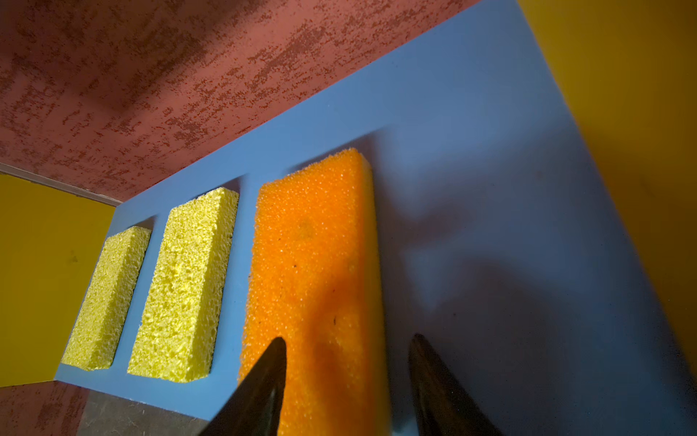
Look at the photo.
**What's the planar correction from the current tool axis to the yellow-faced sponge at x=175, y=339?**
4.2 inches to the left, 2.0 inches down

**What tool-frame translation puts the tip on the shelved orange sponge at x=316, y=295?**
0.4 inches to the left, 0.3 inches up, 0.8 inches forward

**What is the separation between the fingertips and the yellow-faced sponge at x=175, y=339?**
5.0 inches

